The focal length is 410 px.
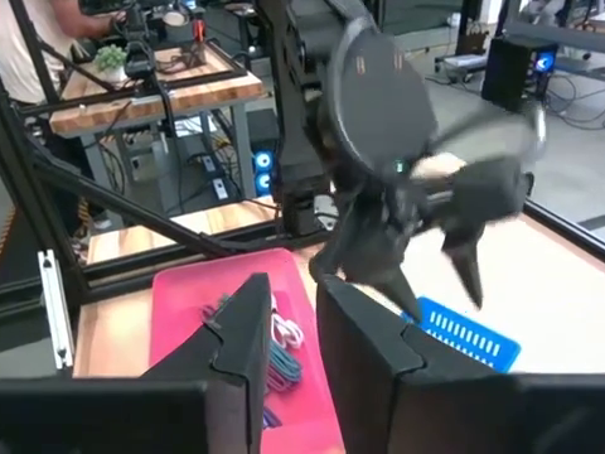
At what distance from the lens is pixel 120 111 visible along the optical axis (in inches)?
54.90

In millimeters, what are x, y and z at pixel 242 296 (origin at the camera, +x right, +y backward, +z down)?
(-13, -89, 15)

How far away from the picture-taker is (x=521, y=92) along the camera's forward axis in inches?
129.85

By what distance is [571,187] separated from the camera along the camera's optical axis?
244.3cm

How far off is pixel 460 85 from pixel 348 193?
4.174 m

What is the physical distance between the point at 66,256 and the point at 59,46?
135.8 cm

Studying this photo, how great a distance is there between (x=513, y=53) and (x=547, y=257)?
3.228m

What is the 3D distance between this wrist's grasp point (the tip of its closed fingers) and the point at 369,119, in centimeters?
17.1

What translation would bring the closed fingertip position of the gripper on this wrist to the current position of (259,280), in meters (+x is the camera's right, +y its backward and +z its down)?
(-0.010, 0.009, -0.004)

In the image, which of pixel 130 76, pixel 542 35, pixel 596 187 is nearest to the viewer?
pixel 130 76

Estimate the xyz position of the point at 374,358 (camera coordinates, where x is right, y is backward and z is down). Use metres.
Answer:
(0.012, -0.071, 0.022)

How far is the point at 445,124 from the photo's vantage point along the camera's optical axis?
326.4 cm

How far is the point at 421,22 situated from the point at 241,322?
5676 millimetres

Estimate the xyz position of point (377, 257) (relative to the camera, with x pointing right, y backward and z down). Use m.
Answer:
(0.052, -0.296, 0.022)

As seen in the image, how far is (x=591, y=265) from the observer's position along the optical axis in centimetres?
60.8

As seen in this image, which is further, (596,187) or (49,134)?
(596,187)

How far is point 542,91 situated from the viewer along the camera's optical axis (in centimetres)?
334.2

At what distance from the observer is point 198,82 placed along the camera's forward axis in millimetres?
1541

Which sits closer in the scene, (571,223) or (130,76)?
(571,223)

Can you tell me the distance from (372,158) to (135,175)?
2.731 meters

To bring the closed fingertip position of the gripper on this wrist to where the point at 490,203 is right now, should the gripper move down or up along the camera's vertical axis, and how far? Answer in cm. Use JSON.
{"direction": "up", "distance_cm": 3.4}

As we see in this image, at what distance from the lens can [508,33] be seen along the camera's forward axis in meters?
3.481

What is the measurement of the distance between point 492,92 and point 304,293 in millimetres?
3572

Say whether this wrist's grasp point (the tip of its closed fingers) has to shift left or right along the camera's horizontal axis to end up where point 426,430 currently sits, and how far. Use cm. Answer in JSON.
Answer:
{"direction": "right", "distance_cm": 1.7}

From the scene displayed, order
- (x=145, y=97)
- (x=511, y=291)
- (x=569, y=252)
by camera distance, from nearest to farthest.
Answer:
1. (x=511, y=291)
2. (x=569, y=252)
3. (x=145, y=97)

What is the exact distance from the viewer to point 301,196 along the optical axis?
2.071 ft

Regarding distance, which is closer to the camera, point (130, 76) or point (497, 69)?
point (130, 76)
